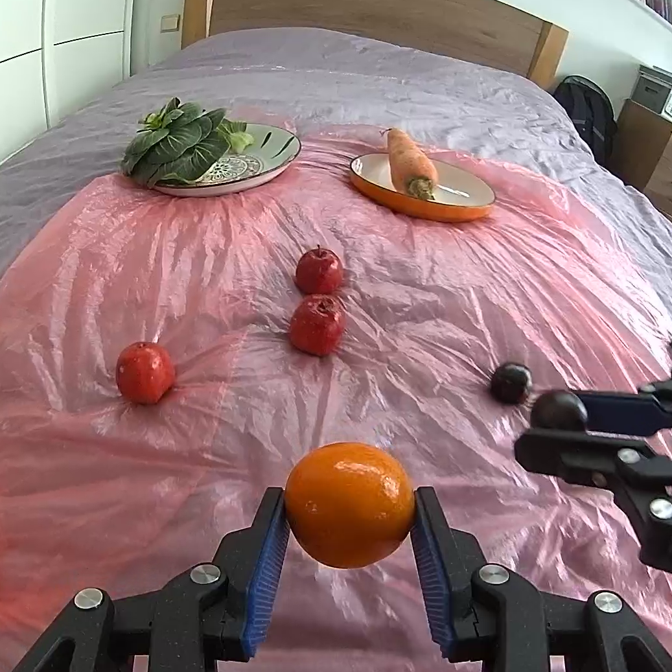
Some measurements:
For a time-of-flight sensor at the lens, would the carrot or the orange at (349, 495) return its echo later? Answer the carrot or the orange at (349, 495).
the carrot

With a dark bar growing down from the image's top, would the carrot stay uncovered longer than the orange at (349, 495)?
no

